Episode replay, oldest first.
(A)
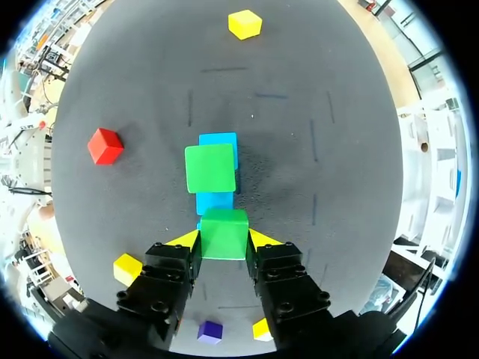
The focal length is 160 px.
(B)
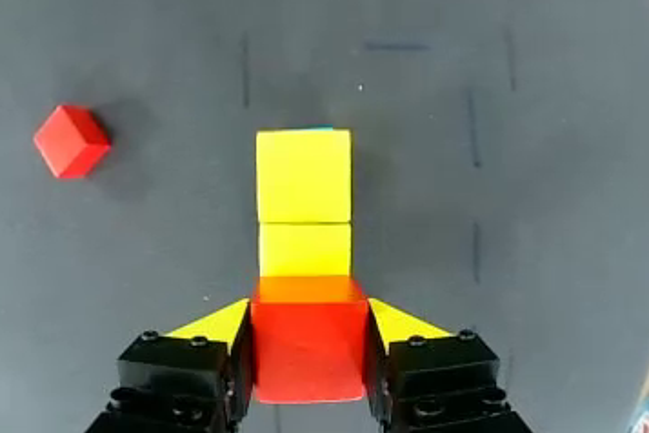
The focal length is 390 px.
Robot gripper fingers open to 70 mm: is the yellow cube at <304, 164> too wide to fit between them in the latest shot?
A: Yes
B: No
B
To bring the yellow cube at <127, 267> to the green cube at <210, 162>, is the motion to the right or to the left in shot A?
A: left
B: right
B
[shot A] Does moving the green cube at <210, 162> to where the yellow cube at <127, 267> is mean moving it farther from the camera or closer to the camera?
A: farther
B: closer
A
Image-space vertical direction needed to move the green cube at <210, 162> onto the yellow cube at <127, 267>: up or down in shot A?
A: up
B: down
B
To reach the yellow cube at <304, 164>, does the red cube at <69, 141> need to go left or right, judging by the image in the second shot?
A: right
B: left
A
